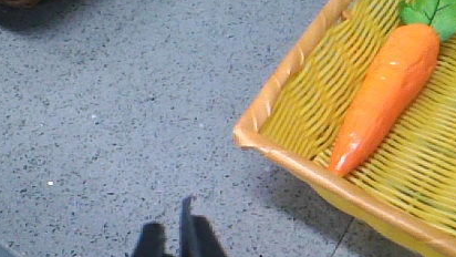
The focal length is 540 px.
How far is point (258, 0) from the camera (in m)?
0.485
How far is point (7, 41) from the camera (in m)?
0.461
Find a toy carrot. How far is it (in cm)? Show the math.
Position in the image: (403, 65)
Edge pixels: (377, 54), (426, 82)
Size in the image = sqrt((426 - 377)**2 + (82 - 54)**2) = 56 px
Actual size ~ 3.7 cm
Distance = focal length * actual size / size in the image = 540 * 3.7 / 56 = 35.7 cm
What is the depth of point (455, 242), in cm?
25.6
